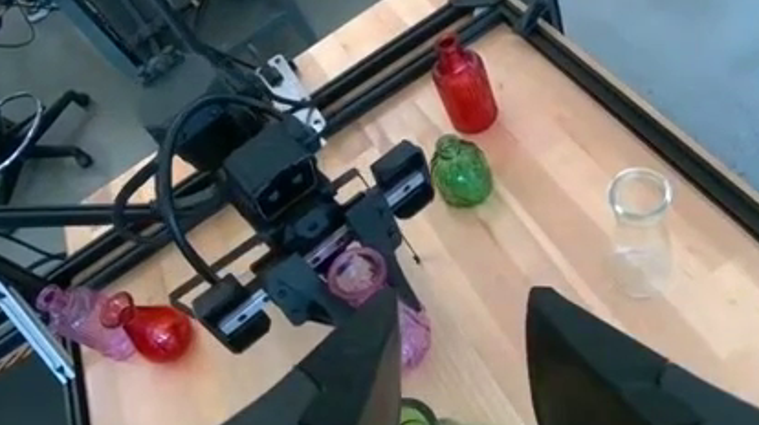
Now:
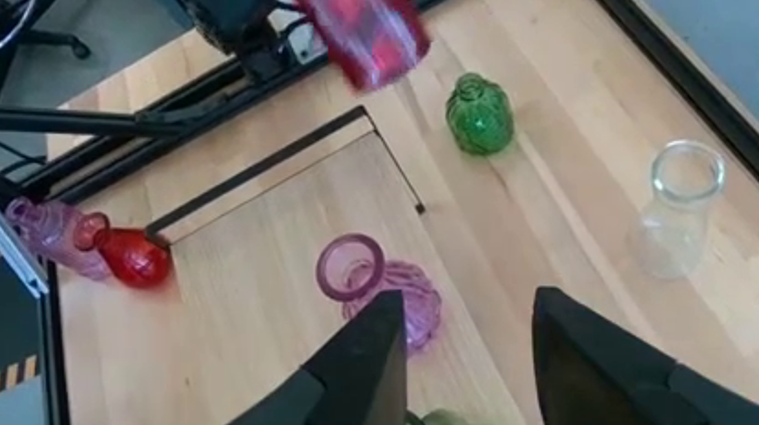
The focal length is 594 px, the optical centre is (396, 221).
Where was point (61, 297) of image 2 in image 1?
[86, 381]
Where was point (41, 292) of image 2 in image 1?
[67, 377]
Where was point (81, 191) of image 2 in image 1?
[104, 277]
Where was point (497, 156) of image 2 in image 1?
[481, 206]
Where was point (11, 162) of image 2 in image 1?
[35, 259]
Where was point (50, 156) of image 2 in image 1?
[70, 251]
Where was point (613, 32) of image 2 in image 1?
[570, 88]
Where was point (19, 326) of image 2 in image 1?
[46, 414]
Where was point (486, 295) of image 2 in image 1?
[484, 331]
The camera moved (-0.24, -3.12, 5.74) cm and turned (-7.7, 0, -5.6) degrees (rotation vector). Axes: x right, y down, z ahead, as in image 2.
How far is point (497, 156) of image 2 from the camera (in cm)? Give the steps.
Match in image 1: (481, 206)
Lens distortion: small
Corrected for the turn = (481, 206) rotated by (7.7, 0, 5.6) degrees = (487, 134)
Parallax in y = 134 - 156 = -22 px
Pixels from centre = 134 - 221 = -87 px
Depth = (focal length * move down - pixels from centre * move ahead) / parallax = (594 * (-3.12) - (-87) * 5.74) / (-22) = (-1853.28 - (-499.38)) / (-22) = -1353.9 / (-22) = 61.5 cm
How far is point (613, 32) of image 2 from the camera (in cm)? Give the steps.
Match in image 1: (570, 88)
Lens distortion: small
Corrected for the turn = (570, 88) rotated by (7.7, 0, 5.6) degrees = (593, 20)
Parallax in x = 593 - 613 = -20 px
Pixels from centre = 593 - 396 = 197 px
Depth = (focal length * move right - pixels from centre * move ahead) / parallax = (594 * (-0.24) - 197 * 5.74) / (-20) = (-142.56 - 1130.78) / (-20) = -1273.34 / (-20) = 63.7 cm
